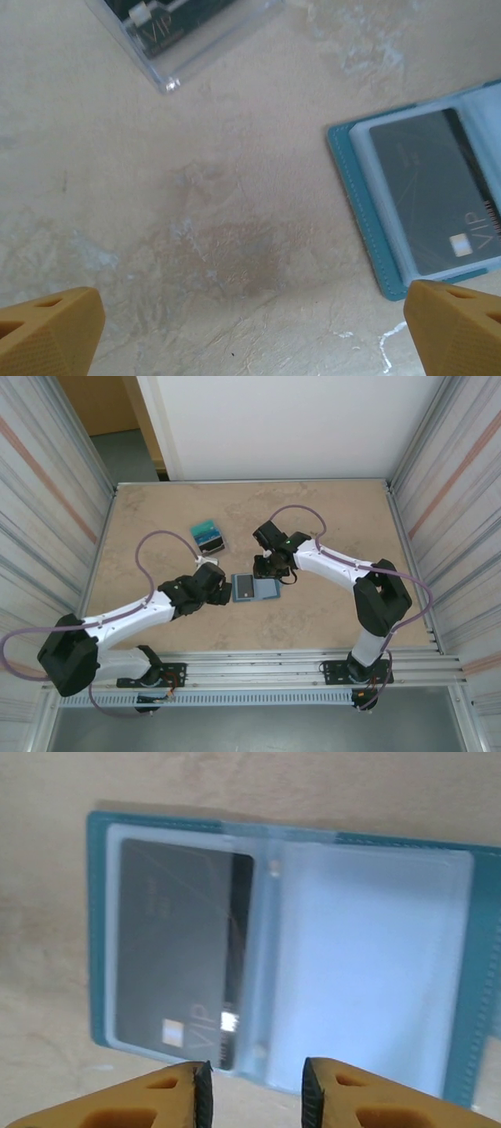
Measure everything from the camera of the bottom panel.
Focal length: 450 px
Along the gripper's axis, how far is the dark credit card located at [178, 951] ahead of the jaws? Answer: Roughly 77 millimeters.
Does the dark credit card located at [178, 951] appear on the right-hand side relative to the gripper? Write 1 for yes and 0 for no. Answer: 0
